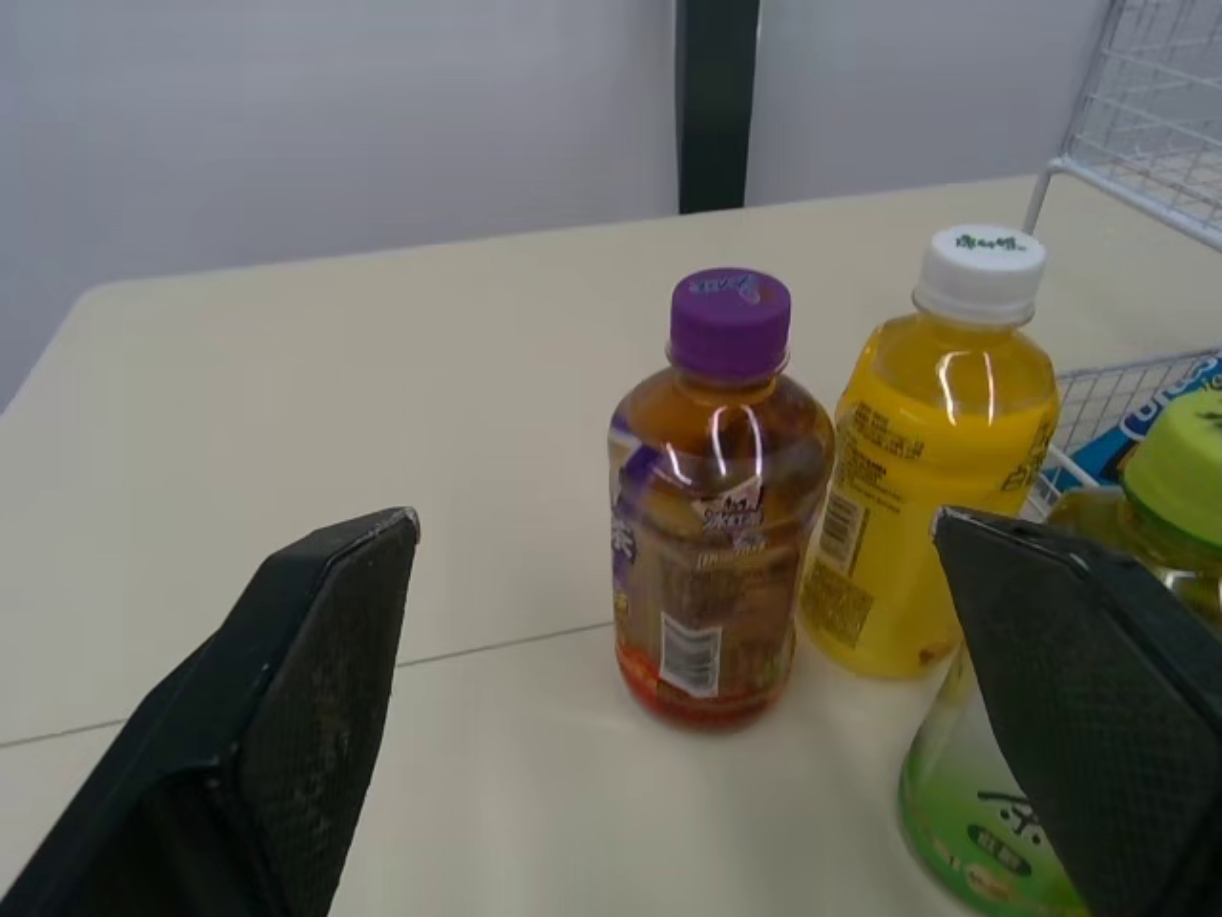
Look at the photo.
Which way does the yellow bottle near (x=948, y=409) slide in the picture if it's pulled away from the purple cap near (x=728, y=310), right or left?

right

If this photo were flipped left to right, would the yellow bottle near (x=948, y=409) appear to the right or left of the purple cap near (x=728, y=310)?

left

